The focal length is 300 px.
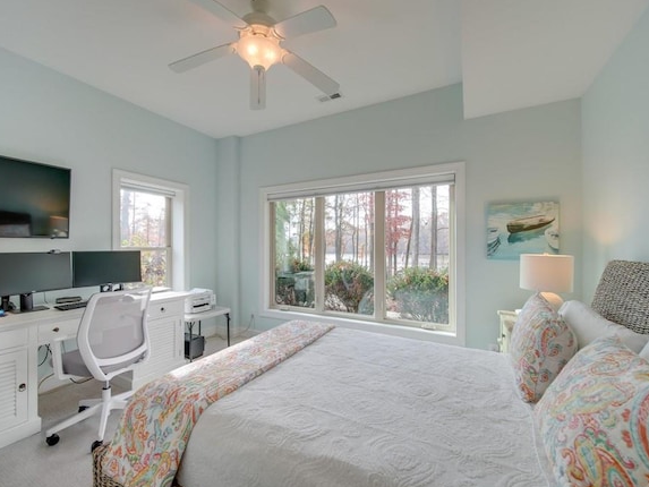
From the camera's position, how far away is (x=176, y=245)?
12.2 ft

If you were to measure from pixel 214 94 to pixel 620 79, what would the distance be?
3.07 metres

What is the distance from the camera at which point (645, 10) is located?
60.6 inches

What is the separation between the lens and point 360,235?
3550 mm

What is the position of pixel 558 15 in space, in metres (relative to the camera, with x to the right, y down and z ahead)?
(1.18, -1.15, 1.57)

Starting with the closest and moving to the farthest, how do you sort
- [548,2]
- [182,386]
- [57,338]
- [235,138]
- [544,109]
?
[182,386] → [548,2] → [57,338] → [544,109] → [235,138]

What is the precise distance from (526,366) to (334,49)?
2380 millimetres

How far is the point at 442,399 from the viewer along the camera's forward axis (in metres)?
1.28

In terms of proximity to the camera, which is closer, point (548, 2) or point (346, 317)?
point (548, 2)

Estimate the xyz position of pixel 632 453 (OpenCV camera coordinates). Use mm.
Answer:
(669, 459, 675)

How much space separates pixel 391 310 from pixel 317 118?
95.1 inches

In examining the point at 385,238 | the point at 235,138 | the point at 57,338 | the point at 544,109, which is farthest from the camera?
the point at 235,138

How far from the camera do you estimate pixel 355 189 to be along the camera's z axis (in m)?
3.41

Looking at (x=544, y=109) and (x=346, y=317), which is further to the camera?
(x=346, y=317)

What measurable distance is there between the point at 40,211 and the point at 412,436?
314 cm

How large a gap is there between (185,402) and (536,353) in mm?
1443

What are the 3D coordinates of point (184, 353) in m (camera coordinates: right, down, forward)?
(-1.53, 1.19, 3.15)

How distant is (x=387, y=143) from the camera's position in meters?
3.22

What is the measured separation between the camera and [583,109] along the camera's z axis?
2438 millimetres

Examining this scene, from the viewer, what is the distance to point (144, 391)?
1261mm

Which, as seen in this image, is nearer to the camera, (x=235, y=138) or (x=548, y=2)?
(x=548, y=2)

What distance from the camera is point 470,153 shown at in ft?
9.42

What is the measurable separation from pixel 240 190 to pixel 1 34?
2463mm
